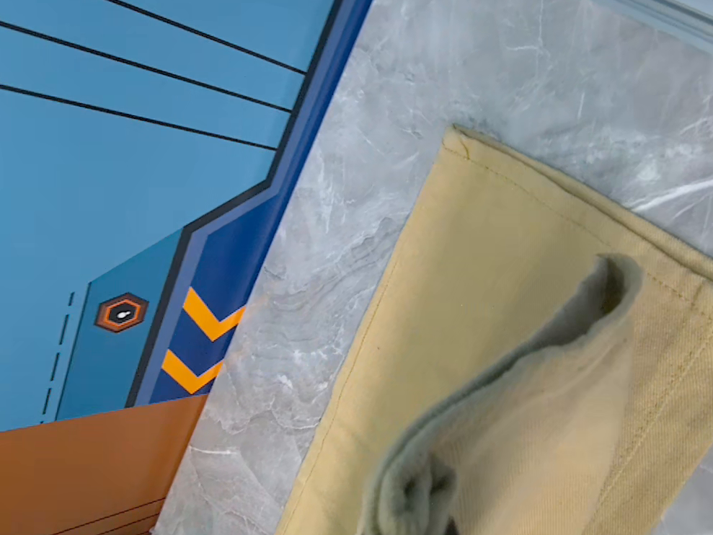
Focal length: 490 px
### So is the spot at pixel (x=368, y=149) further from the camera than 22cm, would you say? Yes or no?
yes

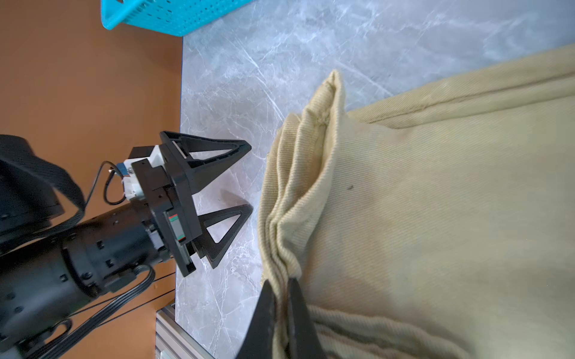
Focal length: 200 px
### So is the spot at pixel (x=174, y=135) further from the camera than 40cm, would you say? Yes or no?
no

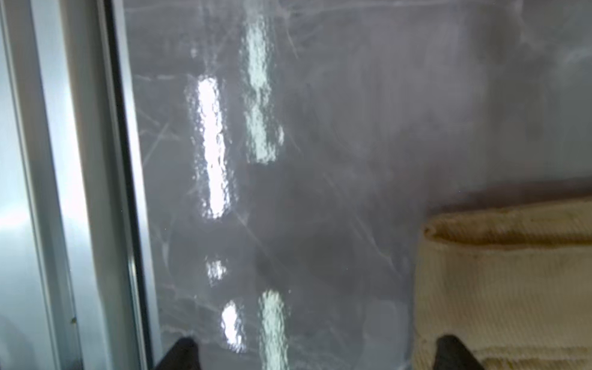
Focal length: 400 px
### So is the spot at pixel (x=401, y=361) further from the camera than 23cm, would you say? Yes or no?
no

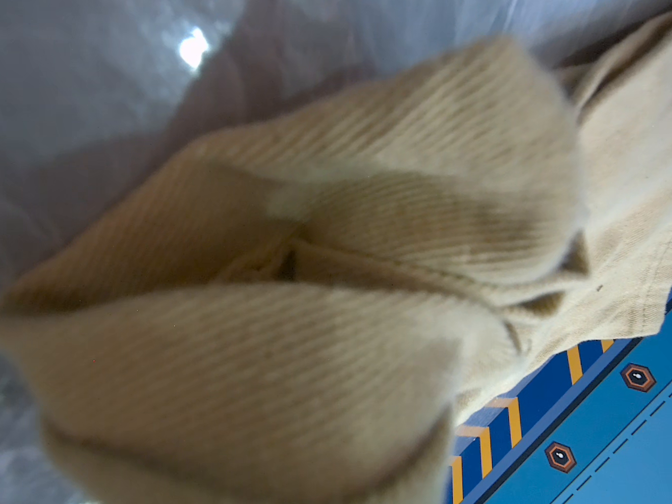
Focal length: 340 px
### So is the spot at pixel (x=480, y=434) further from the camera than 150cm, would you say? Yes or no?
no

